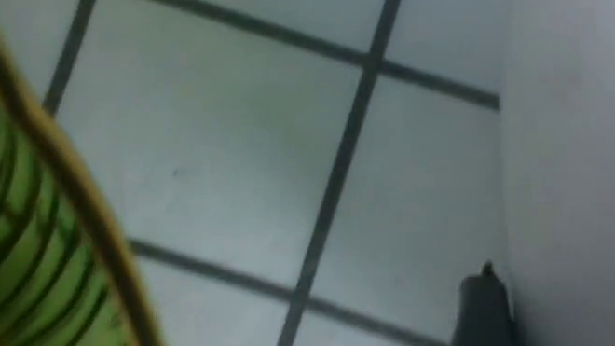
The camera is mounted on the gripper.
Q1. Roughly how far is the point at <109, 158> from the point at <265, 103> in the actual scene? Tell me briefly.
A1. It's about 0.030 meters.

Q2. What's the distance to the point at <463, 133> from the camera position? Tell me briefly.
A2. Roughly 0.151 meters from the viewpoint.

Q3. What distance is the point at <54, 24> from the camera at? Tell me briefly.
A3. Close to 0.165 meters.

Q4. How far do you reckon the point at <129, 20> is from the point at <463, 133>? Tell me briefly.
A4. Close to 0.065 meters.

